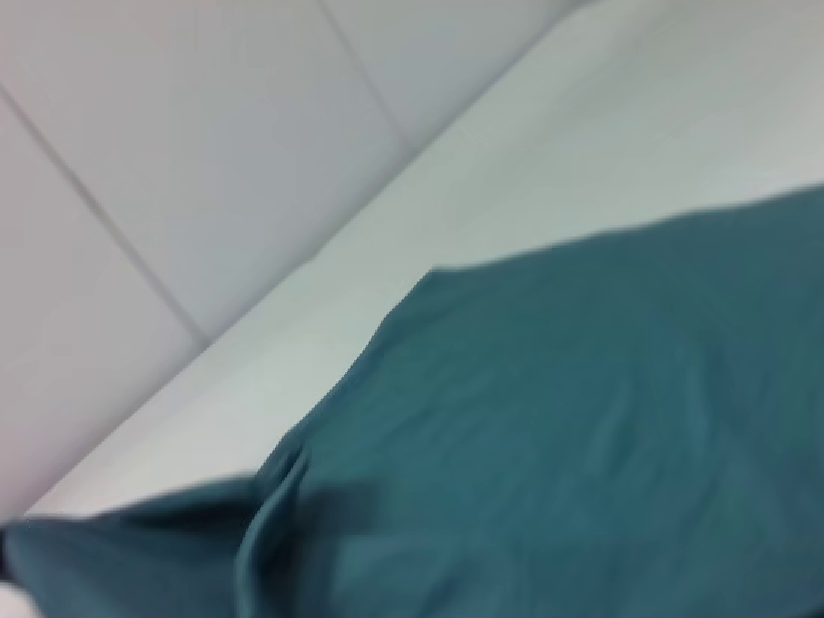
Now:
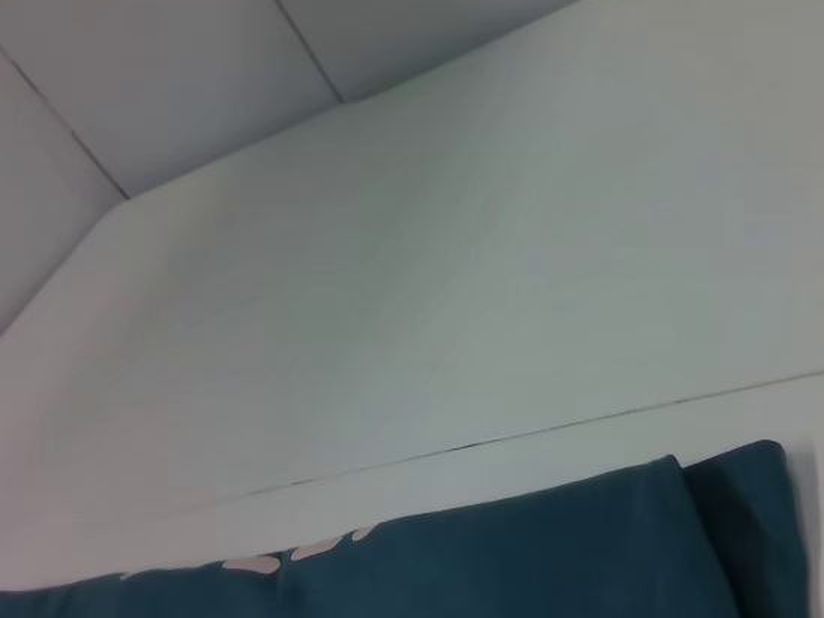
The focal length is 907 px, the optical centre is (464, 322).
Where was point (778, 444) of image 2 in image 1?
out of view
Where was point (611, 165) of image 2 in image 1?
out of view
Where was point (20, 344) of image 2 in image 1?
[484, 112]
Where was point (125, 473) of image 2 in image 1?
[582, 170]
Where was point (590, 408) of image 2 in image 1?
out of view
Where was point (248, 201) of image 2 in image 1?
out of view
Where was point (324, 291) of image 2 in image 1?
[771, 42]
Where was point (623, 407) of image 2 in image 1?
out of view
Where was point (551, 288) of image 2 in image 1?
out of view
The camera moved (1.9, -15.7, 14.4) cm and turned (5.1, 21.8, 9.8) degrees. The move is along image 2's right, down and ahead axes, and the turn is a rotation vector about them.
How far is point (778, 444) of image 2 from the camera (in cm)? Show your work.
In image 1: out of view, so can't triangulate
Depth ≈ 35.8 cm
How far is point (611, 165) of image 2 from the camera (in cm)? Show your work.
In image 1: out of view, so can't triangulate
Depth ≈ 60.5 cm
